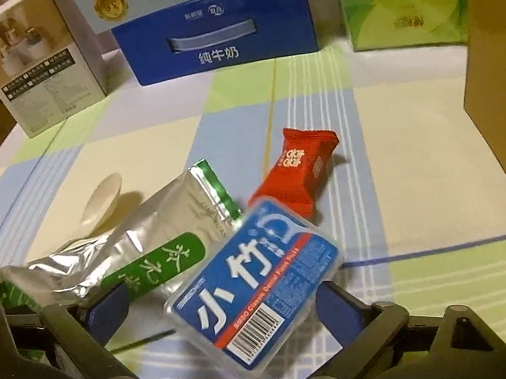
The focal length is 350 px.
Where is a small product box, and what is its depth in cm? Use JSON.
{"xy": [262, 20], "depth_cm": 32.9}
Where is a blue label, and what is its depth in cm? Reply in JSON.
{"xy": [260, 280], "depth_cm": 15.7}
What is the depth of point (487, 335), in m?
0.064
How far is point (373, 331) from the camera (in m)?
0.077
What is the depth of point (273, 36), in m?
0.340
